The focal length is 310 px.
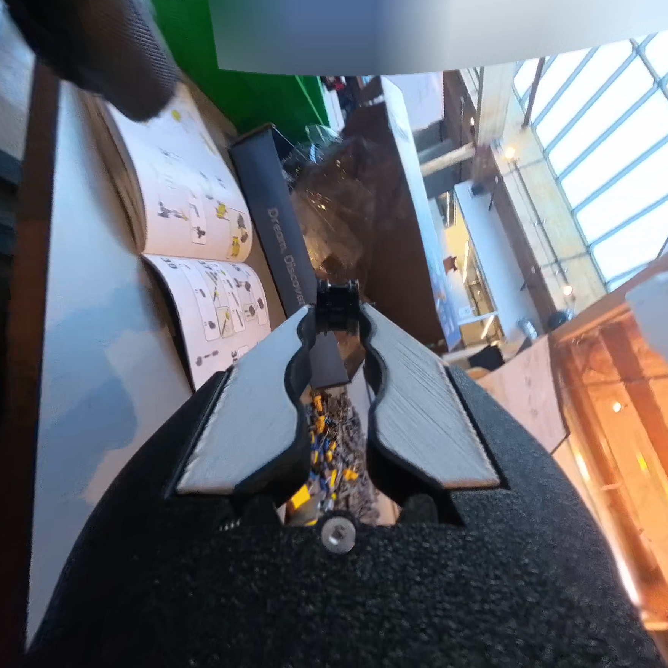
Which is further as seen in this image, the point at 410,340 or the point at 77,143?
the point at 77,143

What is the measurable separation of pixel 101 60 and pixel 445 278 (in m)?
0.368

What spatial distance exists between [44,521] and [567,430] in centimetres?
99.4

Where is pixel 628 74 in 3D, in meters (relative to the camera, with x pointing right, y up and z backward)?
(4.644, 4.091, -4.775)

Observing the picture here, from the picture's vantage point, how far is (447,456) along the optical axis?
68 mm

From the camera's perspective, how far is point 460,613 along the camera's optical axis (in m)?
0.042

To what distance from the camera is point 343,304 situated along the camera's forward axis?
0.147m

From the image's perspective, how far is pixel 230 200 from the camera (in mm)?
297

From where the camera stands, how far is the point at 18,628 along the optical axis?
11.9cm

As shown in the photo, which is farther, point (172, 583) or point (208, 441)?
point (208, 441)

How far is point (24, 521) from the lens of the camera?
130 mm

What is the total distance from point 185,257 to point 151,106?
0.540 feet

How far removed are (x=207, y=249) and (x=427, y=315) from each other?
0.258 meters

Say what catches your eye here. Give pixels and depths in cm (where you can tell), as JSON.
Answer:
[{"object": "white table", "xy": [82, 329], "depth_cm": 16.8}, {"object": "open instruction booklet", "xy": [196, 227], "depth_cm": 25.0}, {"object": "white board", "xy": [406, 163], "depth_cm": 34.3}, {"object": "long dark box", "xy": [279, 227], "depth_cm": 37.3}, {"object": "green panel", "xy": [243, 91], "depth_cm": 35.7}, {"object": "crumpled clear plastic bag", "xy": [339, 218]}]

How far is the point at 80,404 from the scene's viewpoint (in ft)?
0.514

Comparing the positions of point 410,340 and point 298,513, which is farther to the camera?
point 298,513

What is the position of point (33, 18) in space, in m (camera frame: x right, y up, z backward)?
(-0.068, 0.072, -0.073)

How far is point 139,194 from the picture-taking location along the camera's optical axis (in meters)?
0.207
